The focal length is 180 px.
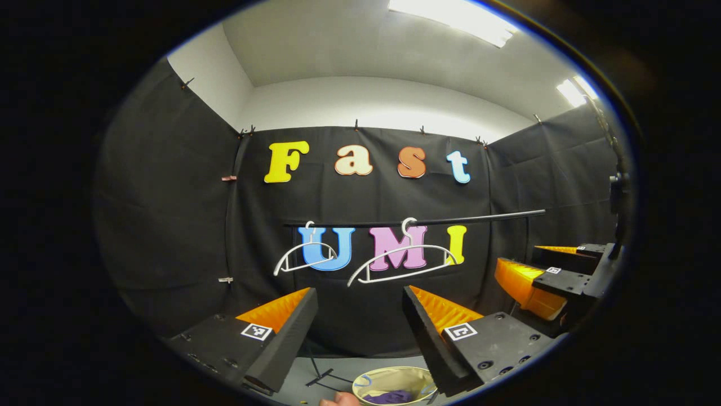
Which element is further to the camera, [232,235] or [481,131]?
[481,131]

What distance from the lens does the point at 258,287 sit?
863 mm

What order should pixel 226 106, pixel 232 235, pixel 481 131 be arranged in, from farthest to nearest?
1. pixel 481 131
2. pixel 226 106
3. pixel 232 235

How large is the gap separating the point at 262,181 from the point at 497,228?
1.471 meters

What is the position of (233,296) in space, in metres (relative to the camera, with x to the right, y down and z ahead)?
(-0.816, 0.673, 0.783)

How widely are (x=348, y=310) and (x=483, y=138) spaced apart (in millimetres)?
1687

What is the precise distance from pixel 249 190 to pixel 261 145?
35.3cm

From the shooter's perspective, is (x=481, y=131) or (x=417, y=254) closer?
(x=417, y=254)

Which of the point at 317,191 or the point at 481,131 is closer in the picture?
the point at 317,191

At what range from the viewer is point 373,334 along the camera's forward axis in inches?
32.43

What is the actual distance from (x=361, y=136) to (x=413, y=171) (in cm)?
40.5

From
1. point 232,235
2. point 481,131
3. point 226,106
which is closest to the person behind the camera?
point 232,235

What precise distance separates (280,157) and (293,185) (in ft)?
0.773

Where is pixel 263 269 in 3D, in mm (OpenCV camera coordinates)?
(-587, 451, 898)

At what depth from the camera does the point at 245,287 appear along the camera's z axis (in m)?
0.838

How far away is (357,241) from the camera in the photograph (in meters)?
0.943

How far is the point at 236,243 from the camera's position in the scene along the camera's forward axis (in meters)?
0.878

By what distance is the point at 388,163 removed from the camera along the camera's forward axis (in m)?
1.038

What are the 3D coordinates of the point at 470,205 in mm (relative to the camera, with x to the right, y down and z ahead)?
(659, 14, 950)

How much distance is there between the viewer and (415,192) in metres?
1.021

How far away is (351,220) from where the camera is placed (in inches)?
38.00

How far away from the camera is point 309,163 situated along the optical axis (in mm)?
998

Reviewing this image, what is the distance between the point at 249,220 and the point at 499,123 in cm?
273.2
